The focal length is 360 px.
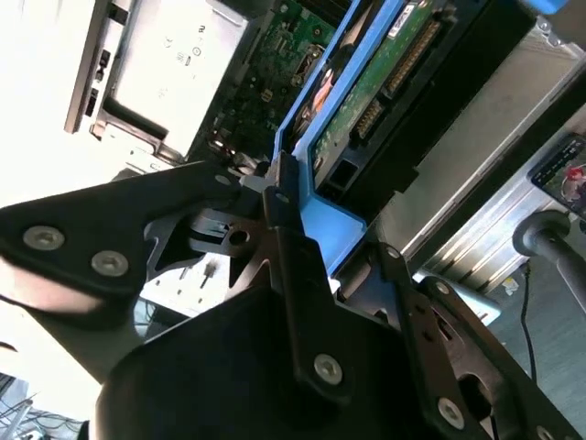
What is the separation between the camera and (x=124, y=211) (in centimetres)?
8.1

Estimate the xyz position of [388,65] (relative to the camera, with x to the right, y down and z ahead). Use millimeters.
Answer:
(32, -50, 118)

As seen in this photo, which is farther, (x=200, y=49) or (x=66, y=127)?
(x=66, y=127)

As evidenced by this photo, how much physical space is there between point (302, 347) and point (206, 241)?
49 millimetres

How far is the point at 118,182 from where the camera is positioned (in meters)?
0.09

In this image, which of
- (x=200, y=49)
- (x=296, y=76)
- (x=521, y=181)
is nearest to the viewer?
(x=200, y=49)

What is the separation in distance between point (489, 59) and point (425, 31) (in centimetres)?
2.0

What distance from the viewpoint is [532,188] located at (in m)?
0.51

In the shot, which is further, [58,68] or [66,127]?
[66,127]

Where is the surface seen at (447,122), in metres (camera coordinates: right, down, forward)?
(0.049, -0.030, 0.114)

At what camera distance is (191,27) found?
10.93 inches

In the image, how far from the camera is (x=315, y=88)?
21.2cm

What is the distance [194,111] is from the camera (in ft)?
1.02

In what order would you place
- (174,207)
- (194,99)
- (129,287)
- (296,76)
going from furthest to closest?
(296,76) > (194,99) > (174,207) > (129,287)

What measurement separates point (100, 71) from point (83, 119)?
0.05m

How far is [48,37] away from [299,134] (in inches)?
9.01

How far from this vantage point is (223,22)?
0.28 metres

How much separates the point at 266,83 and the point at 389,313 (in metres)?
0.39

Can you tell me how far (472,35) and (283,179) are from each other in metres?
0.07

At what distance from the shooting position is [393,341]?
3.43 inches

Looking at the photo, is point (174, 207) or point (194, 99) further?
point (194, 99)

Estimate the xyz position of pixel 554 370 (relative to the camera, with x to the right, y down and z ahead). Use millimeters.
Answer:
(1482, 863, 2024)

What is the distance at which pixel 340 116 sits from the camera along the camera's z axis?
0.14 metres
